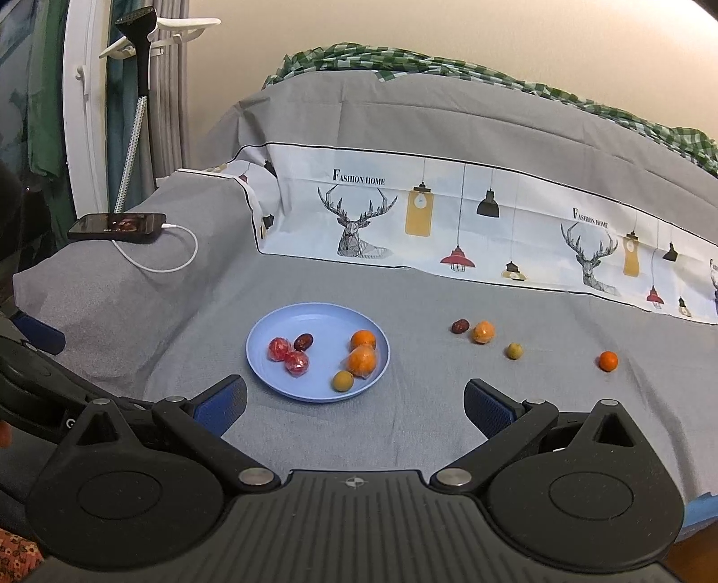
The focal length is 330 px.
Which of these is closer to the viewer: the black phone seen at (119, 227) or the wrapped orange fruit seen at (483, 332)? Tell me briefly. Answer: The black phone is nearer the lens.
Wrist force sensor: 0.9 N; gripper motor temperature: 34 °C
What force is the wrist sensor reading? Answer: The wrist force sensor reads 0.9 N.
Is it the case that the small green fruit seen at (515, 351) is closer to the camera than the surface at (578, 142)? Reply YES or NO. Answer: YES
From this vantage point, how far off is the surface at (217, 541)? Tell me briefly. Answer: I'd say 38 mm.
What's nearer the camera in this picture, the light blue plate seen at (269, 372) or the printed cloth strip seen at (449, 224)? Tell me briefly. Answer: It looks like the light blue plate is nearer.
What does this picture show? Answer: A black gripper with two jaws faces a grey cloth-covered surface holding a blue plate of small fruit-like items, with a few more lying to the right of it.
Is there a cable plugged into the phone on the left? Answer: Yes, a white one.
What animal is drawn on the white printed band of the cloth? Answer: A deer with large antlers.
